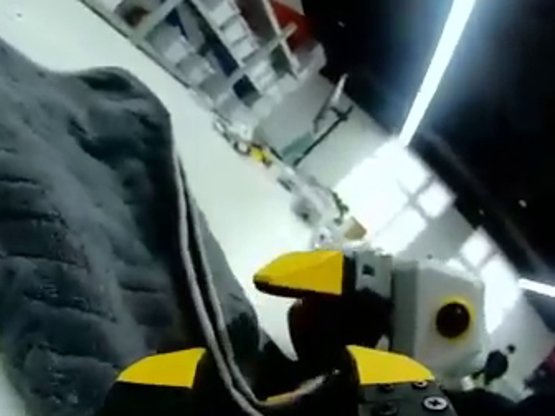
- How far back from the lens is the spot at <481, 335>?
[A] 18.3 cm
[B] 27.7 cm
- A
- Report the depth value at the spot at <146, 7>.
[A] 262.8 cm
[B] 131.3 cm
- A
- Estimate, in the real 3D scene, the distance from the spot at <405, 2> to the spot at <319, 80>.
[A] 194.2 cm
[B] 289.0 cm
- B
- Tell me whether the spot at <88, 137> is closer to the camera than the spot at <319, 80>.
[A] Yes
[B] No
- A
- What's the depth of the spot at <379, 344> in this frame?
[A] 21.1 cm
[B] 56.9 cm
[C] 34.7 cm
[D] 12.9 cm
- A
